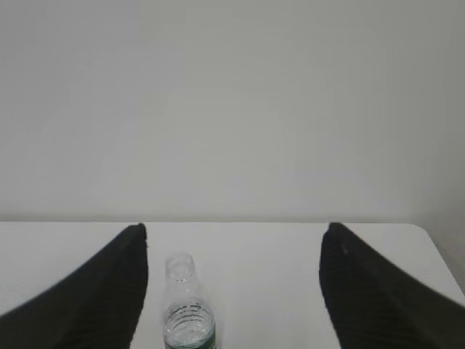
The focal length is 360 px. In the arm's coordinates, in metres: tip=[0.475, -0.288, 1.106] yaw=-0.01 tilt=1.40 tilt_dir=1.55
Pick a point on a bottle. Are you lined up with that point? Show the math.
Bottle: at (185, 313)
Going straight down, the gripper lands: below the image
Error right in the image ≈ -0.037 m
Error up in the image ≈ 0.143 m
Image right, in the arm's axes = (cos(yaw), sin(yaw)) = (cos(-0.01), sin(-0.01)) = (1.000, -0.010)
Image up, in the arm's axes = (-sin(yaw), cos(yaw)) = (0.010, 1.000)
Move = error right × image right + error up × image up = -0.037 × (1.000, -0.010) + 0.143 × (0.010, 1.000) = (-0.036, 0.143) m
Target = tip + move = (0.475, -0.288) + (-0.036, 0.143) = (0.439, -0.145) m
Distance to move = √((-0.036)² + 0.143²) = 0.147 m
Lined up (within 0.02 m)? 0.147 ≥ 0.02, so no
